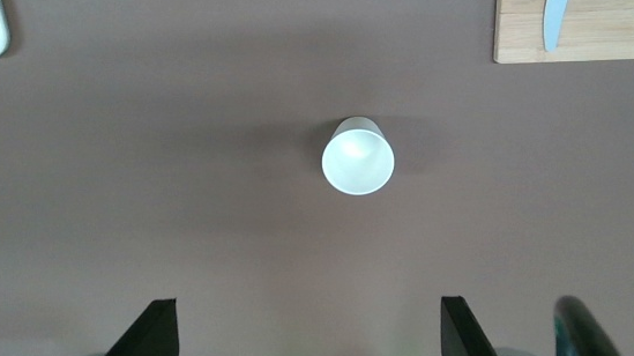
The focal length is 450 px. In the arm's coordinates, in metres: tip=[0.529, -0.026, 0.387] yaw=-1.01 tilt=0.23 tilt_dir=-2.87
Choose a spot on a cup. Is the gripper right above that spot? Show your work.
Cup: pixel (357, 162)
Spot straight below the gripper: (347, 82)
Error right in the image ≈ 0.011 m
Error up in the image ≈ -0.091 m
Image right, in the arm's axes = (cos(yaw), sin(yaw)) = (cos(-1.01), sin(-1.01)) = (0.532, -0.847)
Image up, in the arm's axes = (-sin(yaw), cos(yaw)) = (0.847, 0.532)
Move = error right · image right + error up · image up = 0.011 · (0.532, -0.847) + (-0.091) · (0.847, 0.532) = (-0.071, -0.058) m
New position = tip + move = (0.529, -0.026) + (-0.071, -0.058) = (0.458, -0.084) m
Distance to move = √((-0.071)² + (-0.058)²) = 0.092 m
Lined up (within 0.02 m)? 0.092 ≥ 0.02, so no
